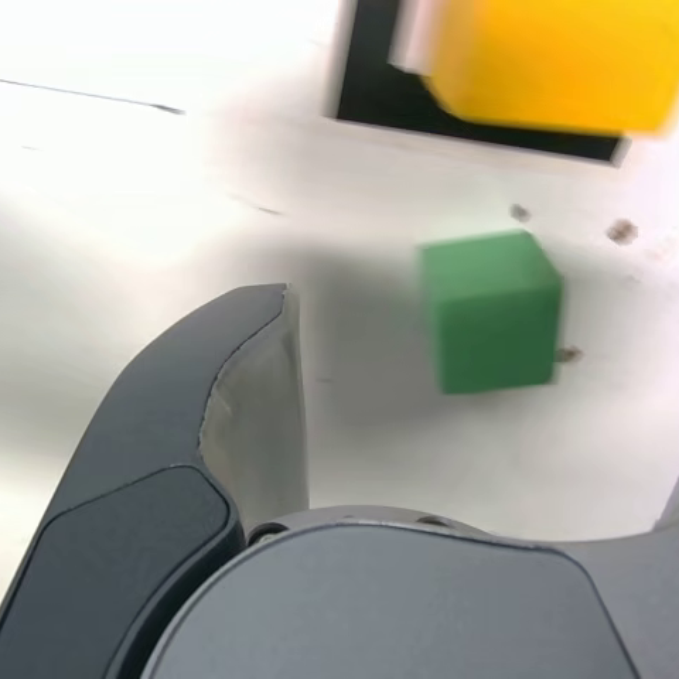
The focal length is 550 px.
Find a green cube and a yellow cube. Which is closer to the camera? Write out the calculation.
Green cube: at (491, 313), depth ~ 17.7 cm
Yellow cube: at (562, 58), depth ~ 9.3 cm
Depths: 9.3 < 17.7
Closer to the camera: yellow cube
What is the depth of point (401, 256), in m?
0.21
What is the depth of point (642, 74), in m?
0.09
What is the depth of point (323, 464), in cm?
27.2
